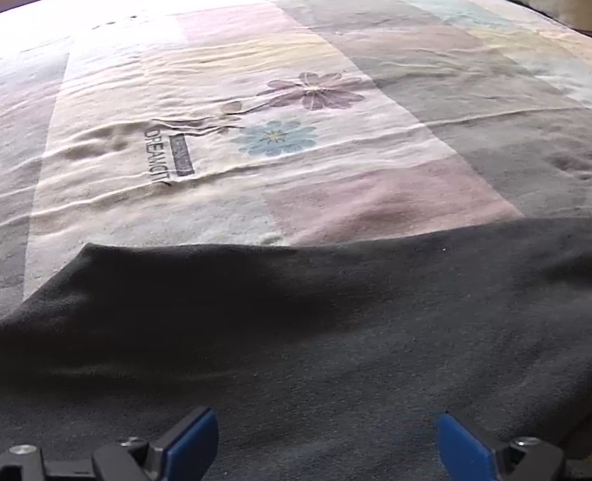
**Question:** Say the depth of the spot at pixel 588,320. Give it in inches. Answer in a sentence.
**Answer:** The image puts the spot at pixel 588,320 at a depth of 9.3 inches.

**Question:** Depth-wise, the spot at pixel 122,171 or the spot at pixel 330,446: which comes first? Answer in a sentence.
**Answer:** In this photo, of the spot at pixel 122,171 and the spot at pixel 330,446, the one closer to the camera is the spot at pixel 330,446.

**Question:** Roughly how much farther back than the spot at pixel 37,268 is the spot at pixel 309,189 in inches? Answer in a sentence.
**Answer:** Compared with the spot at pixel 37,268, the spot at pixel 309,189 is farther from the lens by 2.7 inches.

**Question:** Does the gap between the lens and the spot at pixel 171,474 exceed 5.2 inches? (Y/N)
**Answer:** N

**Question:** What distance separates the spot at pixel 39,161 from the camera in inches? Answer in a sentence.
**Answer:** The camera is separated from the spot at pixel 39,161 by 15.9 inches.

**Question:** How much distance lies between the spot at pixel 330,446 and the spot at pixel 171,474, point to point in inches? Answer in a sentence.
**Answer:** Measured point to point, the spot at pixel 330,446 and the spot at pixel 171,474 are 4.4 inches apart.

